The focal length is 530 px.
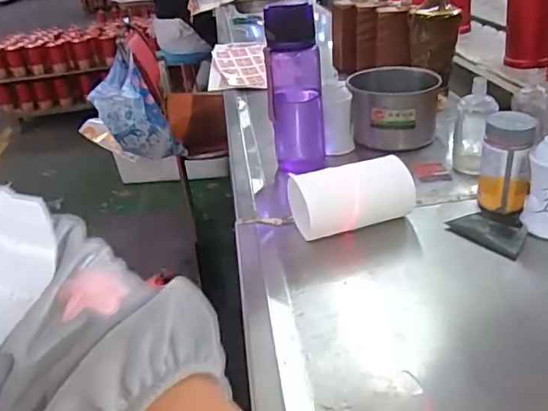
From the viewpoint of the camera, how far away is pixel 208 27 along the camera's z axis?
2424 millimetres

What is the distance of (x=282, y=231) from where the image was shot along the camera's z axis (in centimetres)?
61.8

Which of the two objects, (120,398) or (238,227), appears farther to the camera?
(238,227)

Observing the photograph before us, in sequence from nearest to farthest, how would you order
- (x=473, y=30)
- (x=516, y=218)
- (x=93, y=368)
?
(x=93, y=368) → (x=516, y=218) → (x=473, y=30)

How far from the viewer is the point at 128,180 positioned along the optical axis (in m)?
2.386

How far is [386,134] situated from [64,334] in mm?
577

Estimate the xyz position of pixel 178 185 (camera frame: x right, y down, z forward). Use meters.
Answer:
(-0.418, -0.093, 2.342)

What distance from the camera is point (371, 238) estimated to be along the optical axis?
0.586m

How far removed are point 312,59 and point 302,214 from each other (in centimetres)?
22.6

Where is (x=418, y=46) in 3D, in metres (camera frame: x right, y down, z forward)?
(0.256, -0.282, 0.907)

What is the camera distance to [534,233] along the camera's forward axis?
55.7 centimetres

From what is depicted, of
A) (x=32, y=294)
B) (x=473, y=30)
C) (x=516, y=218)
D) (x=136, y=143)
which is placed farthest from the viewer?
(x=136, y=143)

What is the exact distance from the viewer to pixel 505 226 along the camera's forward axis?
55.7cm

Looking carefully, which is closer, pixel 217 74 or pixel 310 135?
pixel 310 135

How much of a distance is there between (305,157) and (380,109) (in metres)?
0.129

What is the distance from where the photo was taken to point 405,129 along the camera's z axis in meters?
0.745

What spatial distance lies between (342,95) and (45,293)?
0.548m

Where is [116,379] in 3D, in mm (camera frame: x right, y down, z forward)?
(-71, 78, 252)

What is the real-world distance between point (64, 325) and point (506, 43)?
101.0cm

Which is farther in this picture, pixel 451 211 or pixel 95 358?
pixel 451 211

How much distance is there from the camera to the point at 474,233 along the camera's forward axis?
0.566 m

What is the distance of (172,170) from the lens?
2.297 metres

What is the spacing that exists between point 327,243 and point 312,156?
0.723ft
